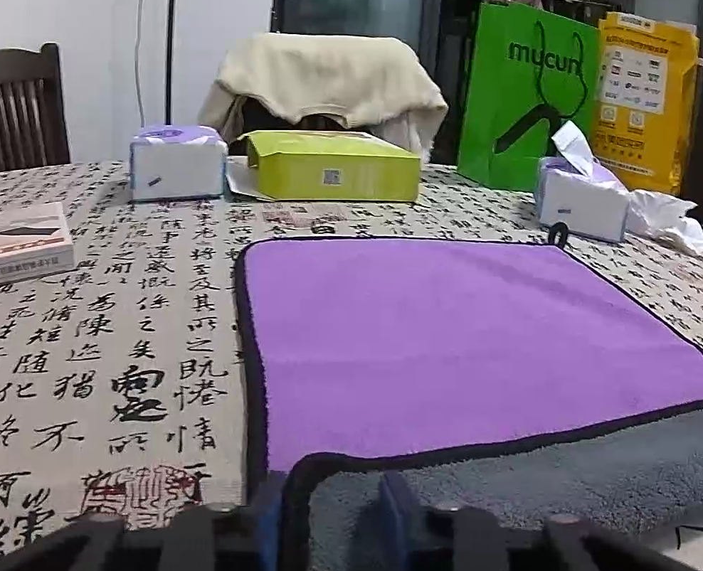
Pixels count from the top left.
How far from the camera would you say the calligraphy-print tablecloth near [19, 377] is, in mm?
217 mm

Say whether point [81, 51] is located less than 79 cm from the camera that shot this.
no

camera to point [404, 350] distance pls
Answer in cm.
26.8 cm

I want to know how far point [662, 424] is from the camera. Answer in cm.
20.9 cm

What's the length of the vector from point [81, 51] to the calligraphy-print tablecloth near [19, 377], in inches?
57.4 in

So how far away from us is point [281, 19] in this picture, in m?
1.928 m

